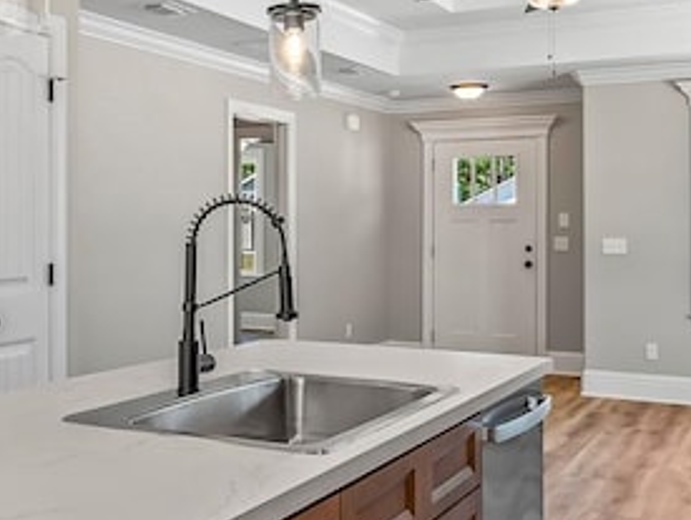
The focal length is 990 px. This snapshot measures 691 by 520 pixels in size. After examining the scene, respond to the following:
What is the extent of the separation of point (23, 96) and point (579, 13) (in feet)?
14.4

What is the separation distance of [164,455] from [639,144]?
634 cm

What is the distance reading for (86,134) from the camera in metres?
5.31

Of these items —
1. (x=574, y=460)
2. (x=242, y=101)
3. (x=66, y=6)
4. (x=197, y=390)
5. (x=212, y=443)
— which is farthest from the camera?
(x=242, y=101)

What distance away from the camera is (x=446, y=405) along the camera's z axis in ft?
7.06

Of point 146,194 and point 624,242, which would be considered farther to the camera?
point 624,242

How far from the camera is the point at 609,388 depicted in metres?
7.52

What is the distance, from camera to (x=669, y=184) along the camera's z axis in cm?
734

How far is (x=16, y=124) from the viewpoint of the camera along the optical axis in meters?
3.67

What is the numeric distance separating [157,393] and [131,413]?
0.22m

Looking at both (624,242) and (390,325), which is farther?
(390,325)

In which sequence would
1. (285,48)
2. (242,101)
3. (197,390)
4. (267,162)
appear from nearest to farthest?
(197,390) → (285,48) → (242,101) → (267,162)

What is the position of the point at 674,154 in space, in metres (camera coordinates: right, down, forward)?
(2.29, -0.75, 7.32)

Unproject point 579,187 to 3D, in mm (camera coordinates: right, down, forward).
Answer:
(1939, -626, 8677)

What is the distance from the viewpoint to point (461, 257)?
358 inches

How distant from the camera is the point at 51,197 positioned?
386cm

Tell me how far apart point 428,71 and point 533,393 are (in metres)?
5.00

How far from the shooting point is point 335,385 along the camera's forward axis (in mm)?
2440

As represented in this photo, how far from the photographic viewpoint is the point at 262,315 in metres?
9.72

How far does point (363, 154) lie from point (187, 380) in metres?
6.62

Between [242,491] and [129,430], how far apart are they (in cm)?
46

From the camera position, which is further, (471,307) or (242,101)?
(471,307)

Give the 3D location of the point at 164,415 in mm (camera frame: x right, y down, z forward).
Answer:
(-383, 327, 2072)
